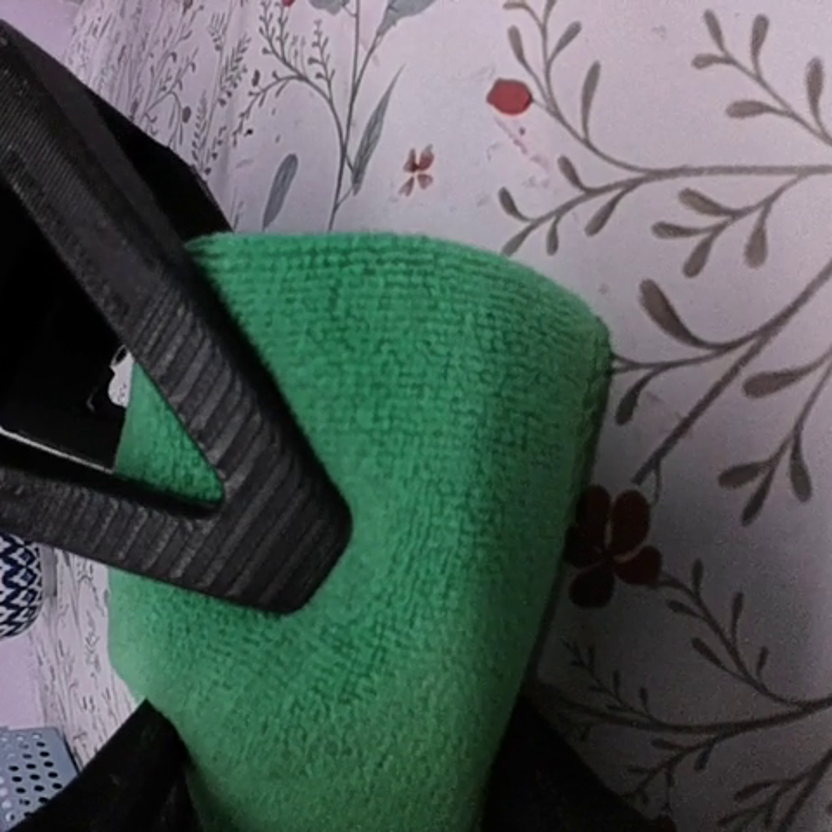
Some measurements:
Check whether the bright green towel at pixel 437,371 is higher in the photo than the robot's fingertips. yes
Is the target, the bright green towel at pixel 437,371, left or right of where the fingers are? right
